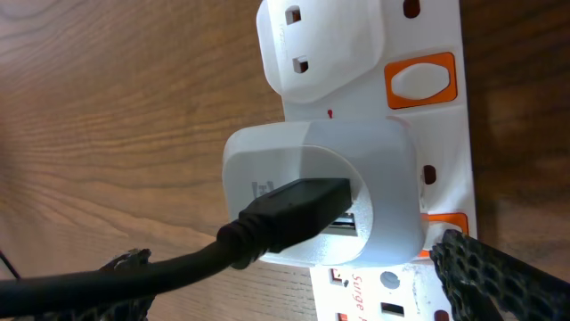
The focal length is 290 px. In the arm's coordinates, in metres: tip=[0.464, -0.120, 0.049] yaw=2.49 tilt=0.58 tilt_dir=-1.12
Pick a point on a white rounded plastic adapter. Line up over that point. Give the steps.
White rounded plastic adapter: at (321, 35)
Where the gripper would land: (285, 261)
Gap right in the image ~ -0.001 m
Gap up in the image ~ 0.077 m
Image right, in the arm's axes = (cos(yaw), sin(yaw)) = (cos(2.49), sin(2.49)) = (-0.795, 0.606)
Image up, in the arm's axes = (-sin(yaw), cos(yaw)) = (-0.606, -0.795)
Move = gap right * image right + gap up * image up = -0.001 * (-0.795, 0.606) + 0.077 * (-0.606, -0.795) = (-0.046, -0.062) m
Goal = tip + move = (0.464, -0.120) + (-0.046, -0.062) = (0.418, -0.182) m
Length of the move = sqrt((-0.046)**2 + (-0.062)**2) = 0.077 m
Already lined up (within 0.02 m)? 0.077 >= 0.02, so no
